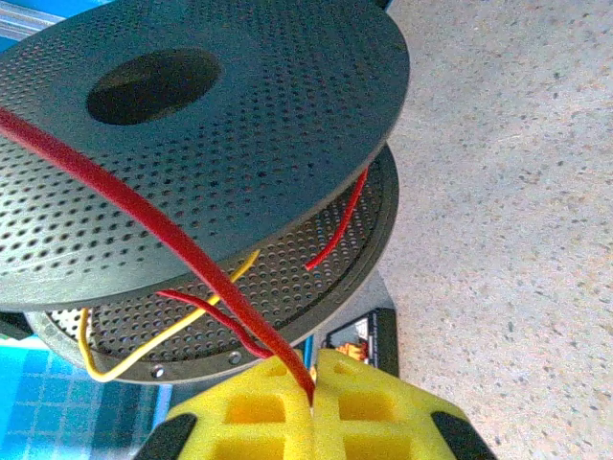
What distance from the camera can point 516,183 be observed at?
0.222 m

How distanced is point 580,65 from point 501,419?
0.631ft

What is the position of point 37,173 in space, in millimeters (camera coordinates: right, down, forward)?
(-77, -17, 106)

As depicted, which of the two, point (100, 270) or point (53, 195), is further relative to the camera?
point (53, 195)

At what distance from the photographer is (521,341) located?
7.86 inches

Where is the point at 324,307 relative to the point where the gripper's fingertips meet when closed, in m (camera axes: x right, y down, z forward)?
(0.005, -0.007, 0.047)

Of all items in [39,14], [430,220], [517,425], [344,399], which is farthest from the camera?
[39,14]

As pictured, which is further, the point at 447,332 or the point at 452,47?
the point at 452,47

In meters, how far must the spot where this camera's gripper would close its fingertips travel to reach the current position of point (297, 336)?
0.043

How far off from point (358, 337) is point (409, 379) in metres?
0.076

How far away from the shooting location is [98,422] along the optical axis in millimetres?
539

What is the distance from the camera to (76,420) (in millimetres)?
533

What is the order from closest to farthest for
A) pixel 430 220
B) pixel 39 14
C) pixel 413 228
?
pixel 430 220 < pixel 413 228 < pixel 39 14

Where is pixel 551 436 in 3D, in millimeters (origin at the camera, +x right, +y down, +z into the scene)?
(115, 95, 175)

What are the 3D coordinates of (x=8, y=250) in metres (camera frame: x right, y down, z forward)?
(-0.067, 0.004, 0.083)

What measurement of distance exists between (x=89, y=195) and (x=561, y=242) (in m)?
0.205

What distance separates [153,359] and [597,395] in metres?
0.183

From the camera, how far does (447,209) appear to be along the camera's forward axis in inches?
11.27

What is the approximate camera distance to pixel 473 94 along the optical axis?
277mm

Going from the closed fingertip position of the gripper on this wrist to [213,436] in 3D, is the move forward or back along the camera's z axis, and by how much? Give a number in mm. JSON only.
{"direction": "back", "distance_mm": 35}

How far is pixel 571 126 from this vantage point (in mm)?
192

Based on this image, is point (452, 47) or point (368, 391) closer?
point (368, 391)

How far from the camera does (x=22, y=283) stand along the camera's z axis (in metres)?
0.076

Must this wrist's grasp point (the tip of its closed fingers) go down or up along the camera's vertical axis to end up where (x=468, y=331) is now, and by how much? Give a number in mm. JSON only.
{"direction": "down", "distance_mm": 28}

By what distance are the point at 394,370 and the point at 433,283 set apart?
0.085 m

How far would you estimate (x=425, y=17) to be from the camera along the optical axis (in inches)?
14.79

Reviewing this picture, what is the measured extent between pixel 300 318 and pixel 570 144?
0.546 ft
